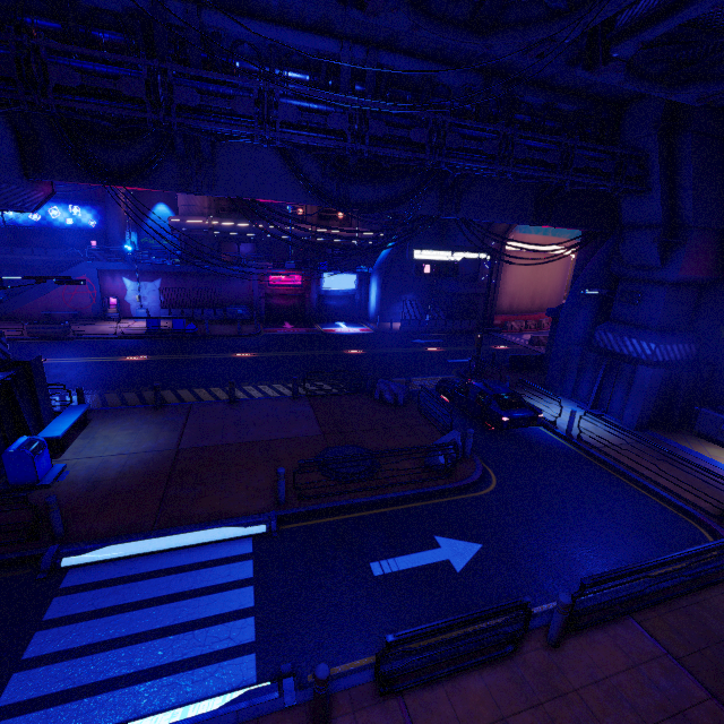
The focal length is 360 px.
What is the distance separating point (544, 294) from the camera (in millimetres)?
40219

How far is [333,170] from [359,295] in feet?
77.3

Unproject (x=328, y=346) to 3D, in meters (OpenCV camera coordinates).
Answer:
(-2.46, -1.13, 26.73)

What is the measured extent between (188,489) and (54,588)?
3.34 meters

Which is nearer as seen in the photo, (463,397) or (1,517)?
(1,517)

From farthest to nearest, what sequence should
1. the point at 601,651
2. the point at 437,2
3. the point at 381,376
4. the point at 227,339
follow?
the point at 227,339 > the point at 381,376 > the point at 437,2 > the point at 601,651

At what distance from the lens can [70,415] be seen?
12484 millimetres

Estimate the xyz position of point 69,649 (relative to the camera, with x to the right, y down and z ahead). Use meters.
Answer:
(-5.10, 5.02, 6.32)

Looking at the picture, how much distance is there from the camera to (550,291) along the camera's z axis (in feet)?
134

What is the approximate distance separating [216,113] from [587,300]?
57.2ft

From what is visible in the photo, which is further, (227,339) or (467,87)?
(227,339)

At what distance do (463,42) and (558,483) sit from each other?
41.3 ft

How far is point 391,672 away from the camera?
19.9 ft

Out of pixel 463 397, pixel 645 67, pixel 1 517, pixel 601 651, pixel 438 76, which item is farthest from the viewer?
pixel 463 397

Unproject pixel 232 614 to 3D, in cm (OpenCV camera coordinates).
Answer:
(-253, 494, 707)

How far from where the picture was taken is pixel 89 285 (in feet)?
96.3

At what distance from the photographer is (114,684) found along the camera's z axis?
231 inches

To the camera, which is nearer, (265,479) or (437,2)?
(437,2)

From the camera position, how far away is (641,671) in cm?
631

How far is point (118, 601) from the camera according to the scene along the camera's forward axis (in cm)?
721

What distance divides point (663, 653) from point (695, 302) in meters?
14.9

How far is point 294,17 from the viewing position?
9.88 m

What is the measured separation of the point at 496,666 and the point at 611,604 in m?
2.78
